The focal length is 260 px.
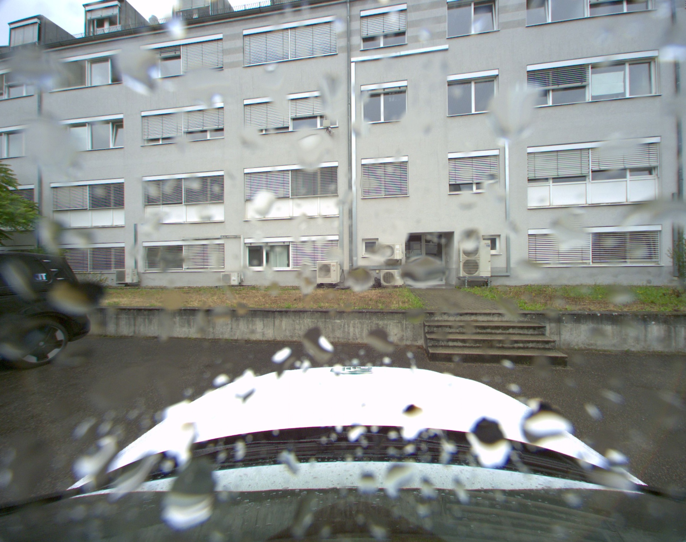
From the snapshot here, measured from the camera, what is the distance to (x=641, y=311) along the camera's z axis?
4.46 m

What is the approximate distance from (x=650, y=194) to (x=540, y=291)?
259 inches

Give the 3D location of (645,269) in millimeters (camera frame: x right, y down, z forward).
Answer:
(10595, -13, 9139)

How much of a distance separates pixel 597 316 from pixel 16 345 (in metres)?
9.53

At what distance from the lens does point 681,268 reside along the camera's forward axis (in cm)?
584

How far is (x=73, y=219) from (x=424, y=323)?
17.7 metres

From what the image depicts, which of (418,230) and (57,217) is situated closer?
(418,230)

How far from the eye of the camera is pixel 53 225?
42.9ft

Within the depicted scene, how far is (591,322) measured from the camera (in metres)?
4.53

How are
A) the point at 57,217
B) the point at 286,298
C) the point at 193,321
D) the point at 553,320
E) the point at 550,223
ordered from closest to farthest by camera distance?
the point at 553,320
the point at 193,321
the point at 286,298
the point at 550,223
the point at 57,217

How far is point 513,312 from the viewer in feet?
15.4

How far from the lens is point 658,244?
30.0 ft

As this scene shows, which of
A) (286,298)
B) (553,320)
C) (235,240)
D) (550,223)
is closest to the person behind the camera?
(553,320)

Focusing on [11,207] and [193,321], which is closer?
[193,321]

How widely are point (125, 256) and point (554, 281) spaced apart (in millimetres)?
18597

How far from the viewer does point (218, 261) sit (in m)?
11.6

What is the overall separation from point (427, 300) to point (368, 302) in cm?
151

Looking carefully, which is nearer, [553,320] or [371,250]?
[553,320]

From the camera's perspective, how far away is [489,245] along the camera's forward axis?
937 centimetres

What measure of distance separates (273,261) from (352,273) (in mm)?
3784

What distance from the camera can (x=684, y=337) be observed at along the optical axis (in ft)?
14.2

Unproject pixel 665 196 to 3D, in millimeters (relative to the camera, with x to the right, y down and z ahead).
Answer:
(11227, -2532, 9061)

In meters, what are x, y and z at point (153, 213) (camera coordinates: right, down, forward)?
(-9.32, -2.63, 12.30)
